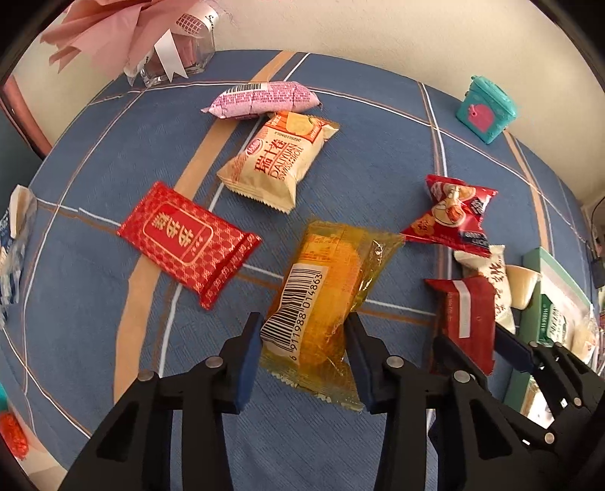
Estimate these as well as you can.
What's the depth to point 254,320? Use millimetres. It's 104 mm away.
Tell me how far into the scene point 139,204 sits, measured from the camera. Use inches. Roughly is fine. It's about 6 in away.
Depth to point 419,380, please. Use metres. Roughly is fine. It's about 0.06 m away.
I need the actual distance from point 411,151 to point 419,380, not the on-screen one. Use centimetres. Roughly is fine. Around 22 cm.
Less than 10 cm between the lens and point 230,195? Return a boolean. false
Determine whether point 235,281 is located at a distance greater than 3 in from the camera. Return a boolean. true
